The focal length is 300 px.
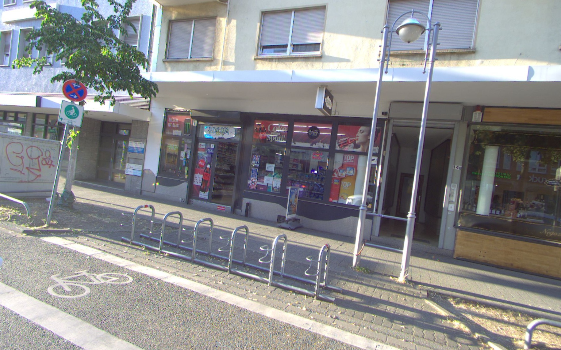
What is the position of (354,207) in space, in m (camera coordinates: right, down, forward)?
(2.06, 0.88, 8.43)

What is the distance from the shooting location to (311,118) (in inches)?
354

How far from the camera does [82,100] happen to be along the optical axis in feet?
20.2

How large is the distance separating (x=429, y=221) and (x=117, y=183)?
13.3 metres

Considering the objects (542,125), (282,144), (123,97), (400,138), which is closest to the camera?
(542,125)

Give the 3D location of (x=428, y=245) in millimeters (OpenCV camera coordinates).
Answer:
(3810, 1752, 7664)

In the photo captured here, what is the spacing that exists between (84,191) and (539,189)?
19931 millimetres

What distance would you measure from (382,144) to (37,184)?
31.7 feet

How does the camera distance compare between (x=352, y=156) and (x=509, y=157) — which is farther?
(x=509, y=157)

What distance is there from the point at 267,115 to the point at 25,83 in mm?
13434

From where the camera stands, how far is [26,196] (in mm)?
8456

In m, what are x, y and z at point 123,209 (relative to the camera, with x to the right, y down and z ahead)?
(-4.42, 0.94, 8.59)

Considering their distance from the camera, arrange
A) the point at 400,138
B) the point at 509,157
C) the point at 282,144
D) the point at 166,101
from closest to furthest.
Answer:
the point at 282,144
the point at 400,138
the point at 166,101
the point at 509,157

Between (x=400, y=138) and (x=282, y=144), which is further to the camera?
(x=400, y=138)

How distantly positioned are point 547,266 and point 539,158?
249 cm

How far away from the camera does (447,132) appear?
8741mm

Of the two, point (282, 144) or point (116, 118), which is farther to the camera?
point (116, 118)

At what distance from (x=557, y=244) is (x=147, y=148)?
12.6 meters

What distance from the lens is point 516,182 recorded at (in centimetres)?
1499

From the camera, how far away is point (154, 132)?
11.6m

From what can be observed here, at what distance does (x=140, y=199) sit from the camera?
1091 cm

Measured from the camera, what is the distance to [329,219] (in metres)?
8.66

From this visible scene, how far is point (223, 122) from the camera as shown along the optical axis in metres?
10.1
